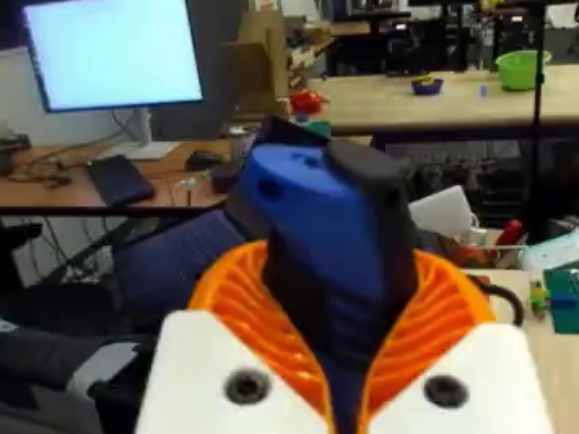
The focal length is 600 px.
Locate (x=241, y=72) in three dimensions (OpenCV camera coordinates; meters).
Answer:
(-0.176, -0.540, 2.263)

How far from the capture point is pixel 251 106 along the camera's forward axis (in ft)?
7.584

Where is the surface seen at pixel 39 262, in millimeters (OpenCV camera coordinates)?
(-1084, 200, 2695)

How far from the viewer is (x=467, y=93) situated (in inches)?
95.05

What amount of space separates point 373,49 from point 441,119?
1.765m

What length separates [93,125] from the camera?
116.45 inches

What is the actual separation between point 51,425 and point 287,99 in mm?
1966

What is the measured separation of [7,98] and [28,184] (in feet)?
2.549

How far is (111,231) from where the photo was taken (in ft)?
10.131

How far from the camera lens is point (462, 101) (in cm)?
228.1

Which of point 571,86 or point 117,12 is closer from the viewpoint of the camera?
point 117,12

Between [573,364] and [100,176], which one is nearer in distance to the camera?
[573,364]

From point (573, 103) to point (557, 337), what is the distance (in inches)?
63.92

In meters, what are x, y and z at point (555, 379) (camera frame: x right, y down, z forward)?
(0.304, 0.186, 0.664)

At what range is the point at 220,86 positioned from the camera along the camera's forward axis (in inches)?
90.29

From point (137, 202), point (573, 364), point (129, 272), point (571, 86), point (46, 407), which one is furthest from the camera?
point (571, 86)

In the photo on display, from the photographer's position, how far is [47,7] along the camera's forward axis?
6.348 feet

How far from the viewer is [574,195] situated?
2076 millimetres

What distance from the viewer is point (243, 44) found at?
2212mm

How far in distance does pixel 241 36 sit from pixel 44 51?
2.282ft

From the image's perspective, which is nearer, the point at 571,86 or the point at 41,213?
the point at 41,213

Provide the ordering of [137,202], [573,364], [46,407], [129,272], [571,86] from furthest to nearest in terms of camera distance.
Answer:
[571,86], [137,202], [129,272], [573,364], [46,407]

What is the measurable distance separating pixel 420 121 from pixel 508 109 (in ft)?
1.078
